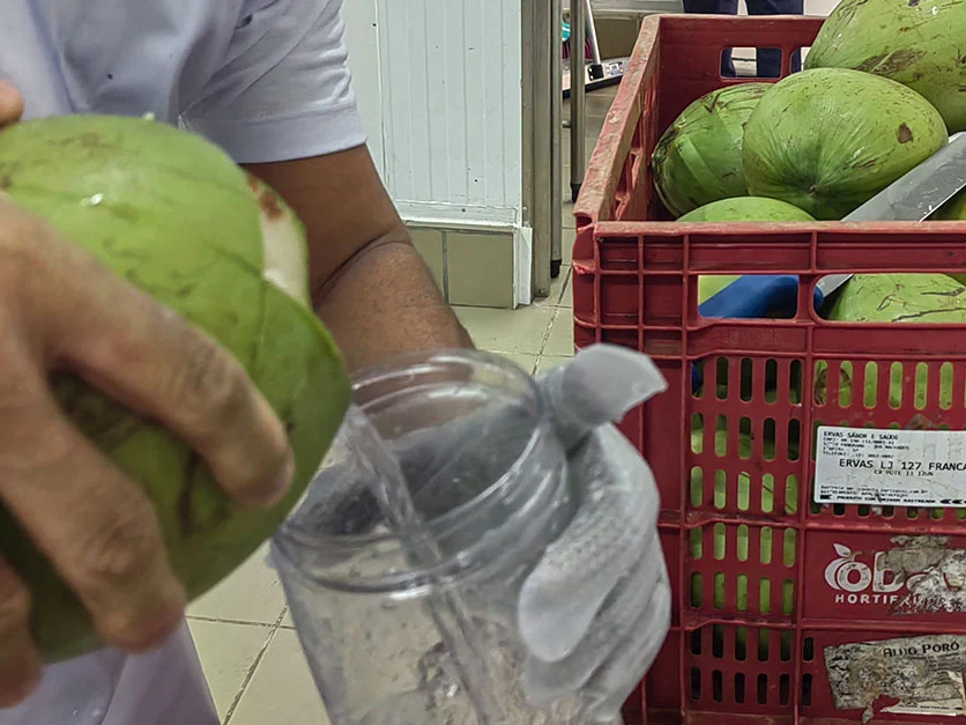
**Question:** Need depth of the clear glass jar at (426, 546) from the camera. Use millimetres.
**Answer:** 769 millimetres.

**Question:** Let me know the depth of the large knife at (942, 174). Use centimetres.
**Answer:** 118.6 centimetres.

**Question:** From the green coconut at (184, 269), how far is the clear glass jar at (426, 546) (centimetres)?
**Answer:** 16.1 centimetres.

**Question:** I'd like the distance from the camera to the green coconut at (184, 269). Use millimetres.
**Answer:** 696 millimetres.

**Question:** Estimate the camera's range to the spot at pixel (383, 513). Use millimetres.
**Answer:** 795 millimetres.

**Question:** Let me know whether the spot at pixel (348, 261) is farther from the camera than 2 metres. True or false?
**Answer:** False.

